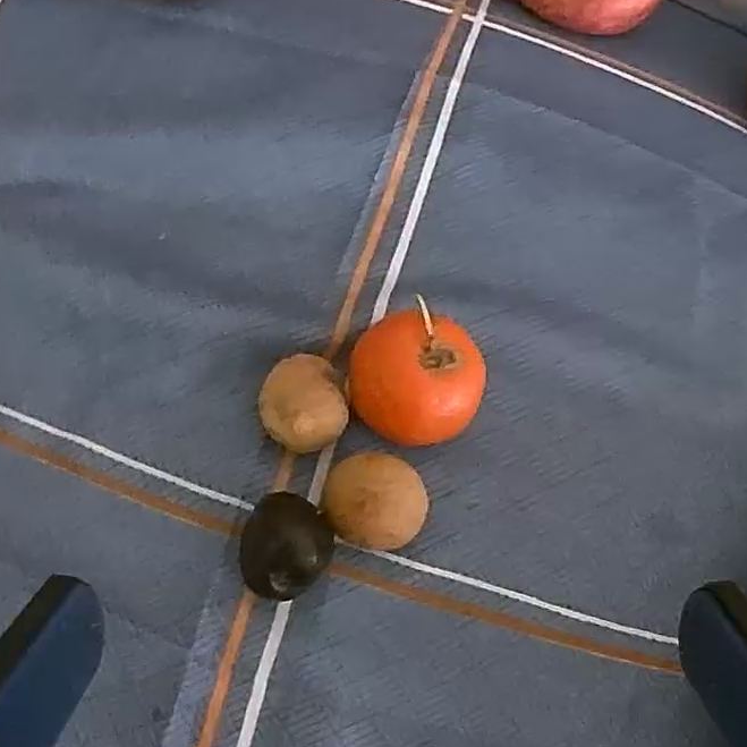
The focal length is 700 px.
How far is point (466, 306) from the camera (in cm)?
21.2
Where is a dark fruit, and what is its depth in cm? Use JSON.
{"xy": [283, 544], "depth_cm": 16.2}
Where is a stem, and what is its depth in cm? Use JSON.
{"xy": [426, 320], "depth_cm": 17.8}
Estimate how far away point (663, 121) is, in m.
0.257
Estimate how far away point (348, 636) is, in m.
0.172
